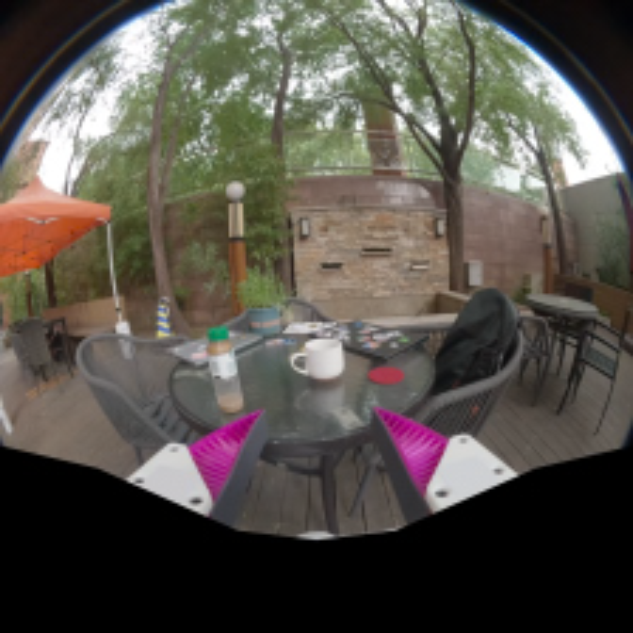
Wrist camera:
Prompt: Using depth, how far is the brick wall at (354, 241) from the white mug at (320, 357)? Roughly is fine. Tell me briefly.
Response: Somewhere around 3.5 m.

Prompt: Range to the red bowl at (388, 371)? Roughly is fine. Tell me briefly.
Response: Its depth is about 0.6 m.

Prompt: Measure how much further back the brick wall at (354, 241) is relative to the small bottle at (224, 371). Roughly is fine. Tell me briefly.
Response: Roughly 3.4 m.

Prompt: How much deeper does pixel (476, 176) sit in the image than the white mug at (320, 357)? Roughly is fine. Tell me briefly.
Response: It's 2.9 m farther away.

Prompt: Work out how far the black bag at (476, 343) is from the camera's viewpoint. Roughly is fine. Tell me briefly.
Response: The depth is 0.7 m.

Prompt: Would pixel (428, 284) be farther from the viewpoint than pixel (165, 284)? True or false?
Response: true

